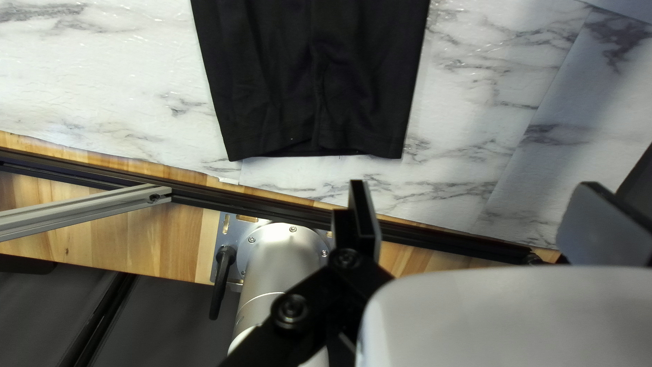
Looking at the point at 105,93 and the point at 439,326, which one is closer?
the point at 439,326

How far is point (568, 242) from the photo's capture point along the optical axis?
0.148 meters

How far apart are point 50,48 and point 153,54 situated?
9.9cm

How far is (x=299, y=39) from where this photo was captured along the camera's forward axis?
14.13 inches

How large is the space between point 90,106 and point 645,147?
2.080 ft

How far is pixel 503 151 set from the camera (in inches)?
17.02

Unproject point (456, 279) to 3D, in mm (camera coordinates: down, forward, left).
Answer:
(21, 78, -28)

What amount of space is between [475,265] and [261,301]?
0.324m

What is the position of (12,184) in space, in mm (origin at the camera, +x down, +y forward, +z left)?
(1, 420, 374)

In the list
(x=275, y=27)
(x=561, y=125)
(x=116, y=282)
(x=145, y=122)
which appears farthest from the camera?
(x=116, y=282)

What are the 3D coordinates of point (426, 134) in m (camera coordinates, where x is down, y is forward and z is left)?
(-0.056, 0.417, -0.114)

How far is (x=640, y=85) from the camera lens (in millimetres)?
405

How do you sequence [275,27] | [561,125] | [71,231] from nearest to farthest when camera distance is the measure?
[275,27]
[561,125]
[71,231]

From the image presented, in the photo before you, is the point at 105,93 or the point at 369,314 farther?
the point at 105,93

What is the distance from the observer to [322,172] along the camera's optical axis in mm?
431

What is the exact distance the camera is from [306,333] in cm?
9.4

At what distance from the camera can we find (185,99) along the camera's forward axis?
1.252ft

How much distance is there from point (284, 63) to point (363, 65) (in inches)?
3.18

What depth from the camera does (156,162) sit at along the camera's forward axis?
16.29 inches

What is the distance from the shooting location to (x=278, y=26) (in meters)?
0.354

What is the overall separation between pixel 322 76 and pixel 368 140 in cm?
8.8

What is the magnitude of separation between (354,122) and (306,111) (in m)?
0.054

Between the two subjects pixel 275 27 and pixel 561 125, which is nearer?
pixel 275 27
